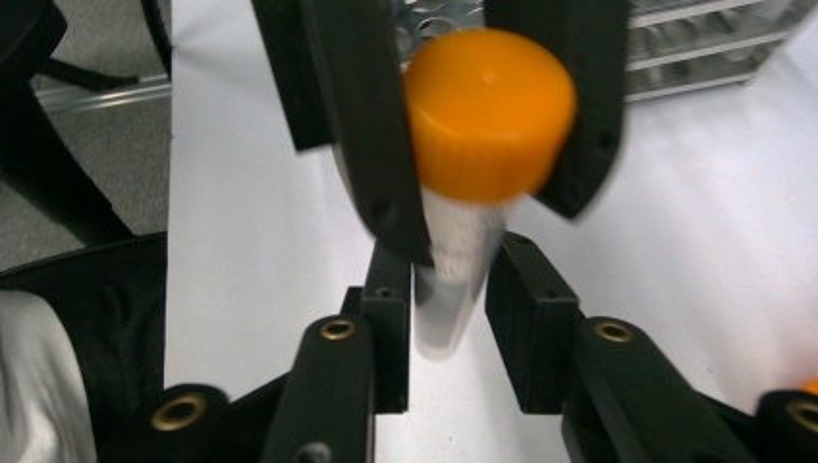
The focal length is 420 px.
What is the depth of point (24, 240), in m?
1.031
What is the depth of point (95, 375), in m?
0.309
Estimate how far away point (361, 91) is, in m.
0.047
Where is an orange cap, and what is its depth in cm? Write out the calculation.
Position in the image: (489, 87)
Edge pixels: (490, 29), (490, 201)
Apparent size = 201 - 29 = 172 px
Actual size ≈ 2.2 cm
Distance from the camera = focal length · actual size / apparent size = 420 · 2.2 / 172 = 5.4 cm
